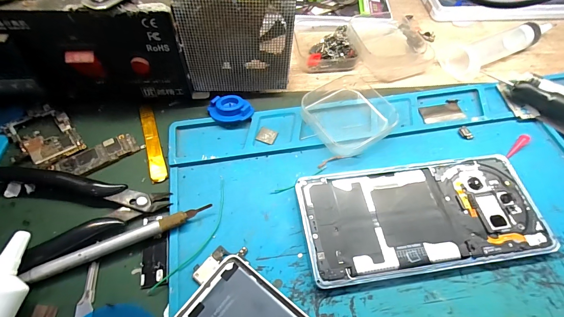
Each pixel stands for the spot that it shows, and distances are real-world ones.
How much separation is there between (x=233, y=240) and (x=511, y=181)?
20.3 centimetres

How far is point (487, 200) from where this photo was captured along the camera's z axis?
0.670ft

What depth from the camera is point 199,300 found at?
168 millimetres

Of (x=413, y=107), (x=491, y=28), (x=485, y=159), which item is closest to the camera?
(x=485, y=159)

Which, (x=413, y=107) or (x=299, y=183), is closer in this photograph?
(x=299, y=183)

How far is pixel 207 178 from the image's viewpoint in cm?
21.4

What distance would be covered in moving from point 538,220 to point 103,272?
0.28 m

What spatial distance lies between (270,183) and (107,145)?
4.95 inches

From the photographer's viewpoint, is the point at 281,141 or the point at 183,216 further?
the point at 281,141

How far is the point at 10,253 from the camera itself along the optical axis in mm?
158

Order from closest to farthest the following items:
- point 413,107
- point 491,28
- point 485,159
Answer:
1. point 485,159
2. point 413,107
3. point 491,28

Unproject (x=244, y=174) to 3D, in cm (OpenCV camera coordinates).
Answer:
(-2.8, 1.2, 21.8)

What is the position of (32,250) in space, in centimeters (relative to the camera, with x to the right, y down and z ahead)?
(-14.6, 5.4, 17.2)

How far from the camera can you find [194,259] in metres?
0.18

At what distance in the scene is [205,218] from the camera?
0.20 metres

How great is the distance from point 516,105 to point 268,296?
10.34 inches

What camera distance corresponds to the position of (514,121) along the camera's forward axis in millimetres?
252

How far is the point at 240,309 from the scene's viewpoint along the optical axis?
167 millimetres

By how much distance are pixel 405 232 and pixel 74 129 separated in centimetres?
25.6

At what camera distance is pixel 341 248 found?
184mm

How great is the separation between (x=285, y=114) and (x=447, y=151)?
13.4 centimetres

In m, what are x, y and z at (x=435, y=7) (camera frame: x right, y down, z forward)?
(0.172, -0.170, 0.331)

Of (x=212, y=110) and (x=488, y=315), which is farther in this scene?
(x=212, y=110)
